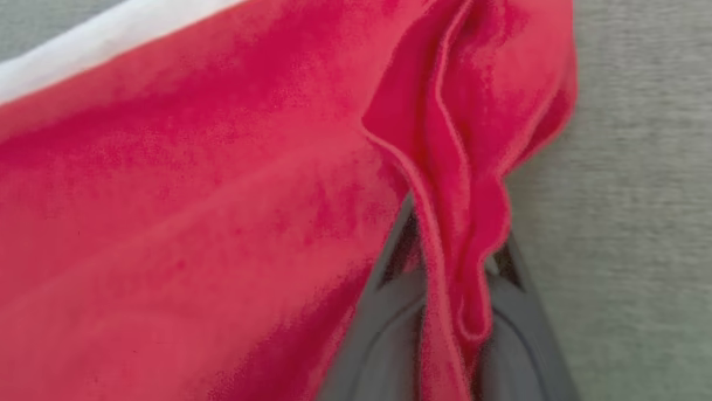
est. distance the surface at (x=541, y=178) to the surface at (x=702, y=15): 5.2 cm
est. distance the surface at (x=353, y=41) to the surface at (x=49, y=116): 7.9 cm
est. distance the surface at (x=83, y=192) to the surface at (x=588, y=25): 12.4 cm
the surface at (x=588, y=25) depth from viewpoint: 12.0 cm
